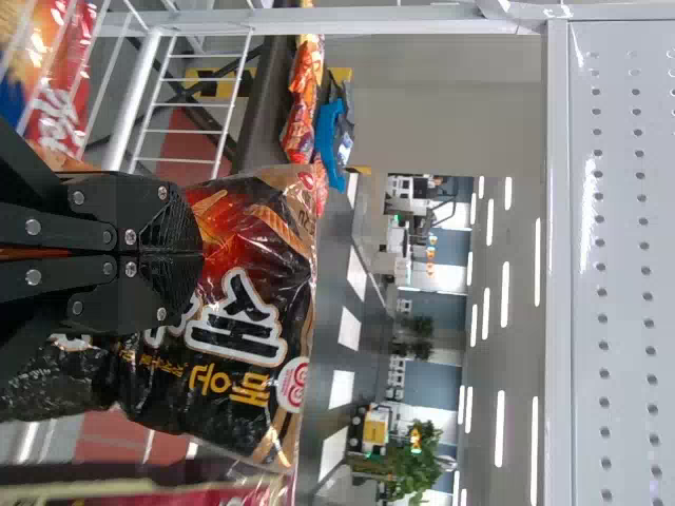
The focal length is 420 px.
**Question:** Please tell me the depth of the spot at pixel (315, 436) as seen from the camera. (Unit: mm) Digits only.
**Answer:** 4845

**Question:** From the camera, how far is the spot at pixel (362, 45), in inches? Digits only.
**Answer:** 67.9

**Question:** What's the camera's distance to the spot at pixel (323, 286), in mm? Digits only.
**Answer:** 4743

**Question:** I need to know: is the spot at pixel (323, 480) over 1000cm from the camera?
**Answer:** no

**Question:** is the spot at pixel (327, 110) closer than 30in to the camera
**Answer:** no

